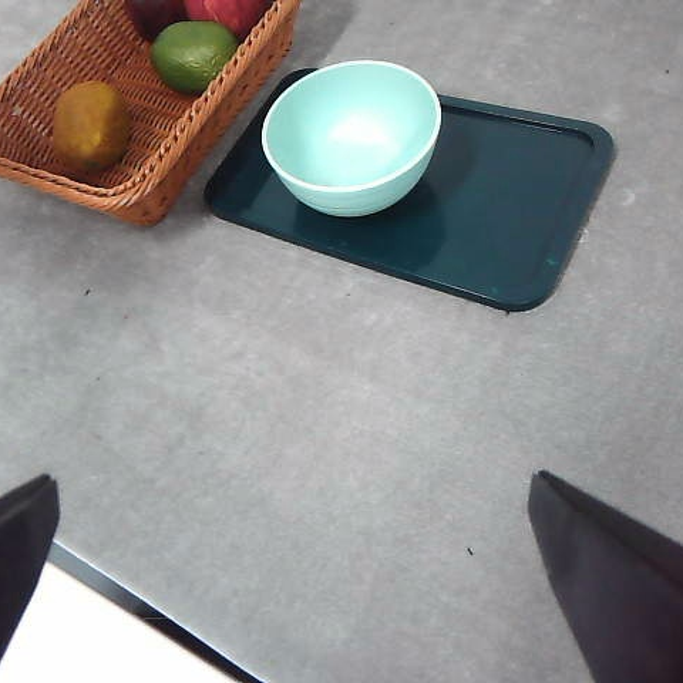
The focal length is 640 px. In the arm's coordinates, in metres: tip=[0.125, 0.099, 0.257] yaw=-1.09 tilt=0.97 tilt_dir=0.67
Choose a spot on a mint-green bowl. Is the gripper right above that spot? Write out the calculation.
Mint-green bowl: at (352, 135)
Going straight down, the gripper lands at: (416, 655)
Offset right in the picture ≈ -0.012 m
Offset up in the picture ≈ 0.343 m
Picture right, in the arm's axes = (cos(yaw), sin(yaw)) = (cos(-1.09), sin(-1.09)) = (0.462, -0.887)
Picture up, in the arm's axes = (-sin(yaw), cos(yaw)) = (0.887, 0.462)
Move = offset right × picture right + offset up × picture up = -0.012 × (0.462, -0.887) + 0.343 × (0.887, 0.462) = (0.299, 0.169) m
New position = tip + move = (0.125, 0.099) + (0.299, 0.169) = (0.424, 0.268) m
Distance to move = √(0.299² + 0.169²) = 0.343 m
Lined up (within 0.02 m)? 0.343 ≥ 0.02, so no
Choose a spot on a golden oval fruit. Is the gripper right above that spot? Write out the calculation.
Golden oval fruit: at (93, 124)
Going straight down, the gripper lands at: (416, 655)
Offset right in the picture ≈ -0.204 m
Offset up in the picture ≈ 0.361 m
Picture right, in the arm's axes = (cos(yaw), sin(yaw)) = (cos(-1.09), sin(-1.09)) = (0.462, -0.887)
Picture up, in the arm's axes = (-sin(yaw), cos(yaw)) = (0.887, 0.462)
Move = offset right × picture right + offset up × picture up = -0.204 × (0.462, -0.887) + 0.361 × (0.887, 0.462) = (0.226, 0.348) m
New position = tip + move = (0.125, 0.099) + (0.226, 0.348) = (0.351, 0.447) m
Distance to move = √(0.226² + 0.348²) = 0.415 m
Lined up (within 0.02 m)? 0.415 ≥ 0.02, so no
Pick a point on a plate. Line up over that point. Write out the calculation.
Plate: at (510, 199)
Going straight down, the gripper lands at: (416, 655)
Offset right in the picture ≈ 0.091 m
Offset up in the picture ≈ 0.280 m
Picture right, in the arm's axes = (cos(yaw), sin(yaw)) = (cos(-1.09), sin(-1.09)) = (0.462, -0.887)
Picture up, in the arm's axes = (-sin(yaw), cos(yaw)) = (0.887, 0.462)
Move = offset right × picture right + offset up × picture up = 0.091 × (0.462, -0.887) + 0.280 × (0.887, 0.462) = (0.290, 0.049) m
New position = tip + move = (0.125, 0.099) + (0.290, 0.049) = (0.415, 0.148) m
Distance to move = √(0.290² + 0.049²) = 0.294 m
Lined up already (within 0.02 m)? 0.294 ≥ 0.02, so no
